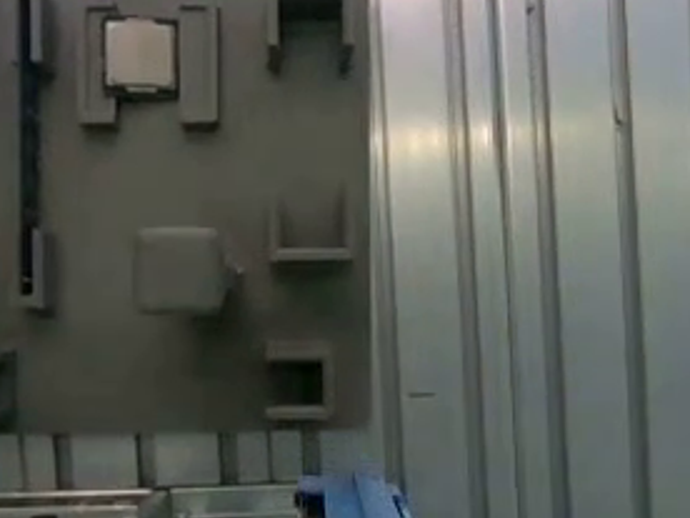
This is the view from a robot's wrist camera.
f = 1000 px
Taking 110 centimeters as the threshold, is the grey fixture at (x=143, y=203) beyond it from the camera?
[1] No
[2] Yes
1
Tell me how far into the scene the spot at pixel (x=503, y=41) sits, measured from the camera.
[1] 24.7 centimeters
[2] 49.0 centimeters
2
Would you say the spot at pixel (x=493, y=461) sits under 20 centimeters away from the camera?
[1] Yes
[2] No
2
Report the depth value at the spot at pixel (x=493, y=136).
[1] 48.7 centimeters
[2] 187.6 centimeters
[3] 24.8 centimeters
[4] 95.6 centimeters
1
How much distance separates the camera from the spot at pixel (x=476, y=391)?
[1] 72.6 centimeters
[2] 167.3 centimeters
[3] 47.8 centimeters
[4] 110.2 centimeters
3
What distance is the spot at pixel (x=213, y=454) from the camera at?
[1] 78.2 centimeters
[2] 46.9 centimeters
2
